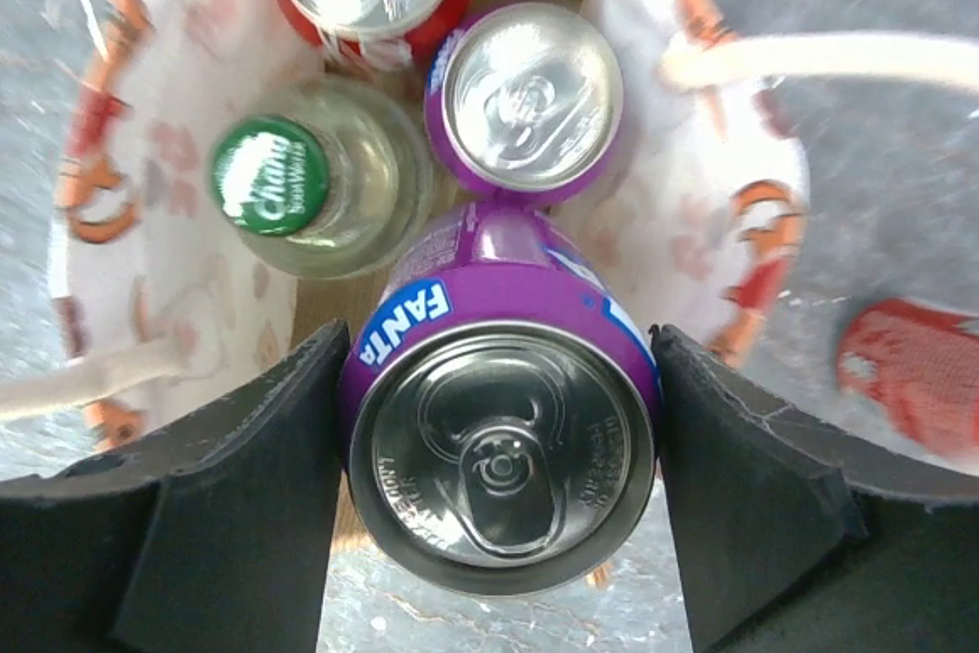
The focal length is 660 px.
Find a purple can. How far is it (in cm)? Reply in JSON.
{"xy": [531, 93], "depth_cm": 19.8}
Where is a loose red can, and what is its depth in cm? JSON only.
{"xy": [944, 373], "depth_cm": 25.6}
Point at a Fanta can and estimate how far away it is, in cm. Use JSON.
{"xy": [504, 450], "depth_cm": 11.9}
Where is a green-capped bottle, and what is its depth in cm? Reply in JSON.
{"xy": [301, 178], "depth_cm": 14.6}
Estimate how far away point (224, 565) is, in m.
0.075
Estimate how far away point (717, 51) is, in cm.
16.9
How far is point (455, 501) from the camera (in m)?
0.121
